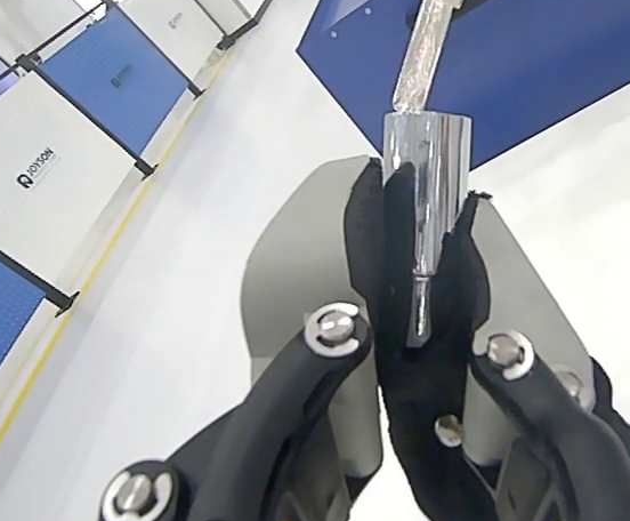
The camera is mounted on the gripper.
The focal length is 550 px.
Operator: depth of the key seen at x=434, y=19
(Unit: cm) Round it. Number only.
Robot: 12
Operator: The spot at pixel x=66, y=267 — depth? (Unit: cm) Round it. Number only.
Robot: 376
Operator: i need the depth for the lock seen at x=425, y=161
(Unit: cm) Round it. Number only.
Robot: 11
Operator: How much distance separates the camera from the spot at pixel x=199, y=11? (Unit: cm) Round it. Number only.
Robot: 651
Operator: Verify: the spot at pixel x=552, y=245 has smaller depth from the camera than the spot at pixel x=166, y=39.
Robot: yes
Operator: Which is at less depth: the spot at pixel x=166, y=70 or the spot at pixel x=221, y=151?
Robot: spot at pixel x=221, y=151
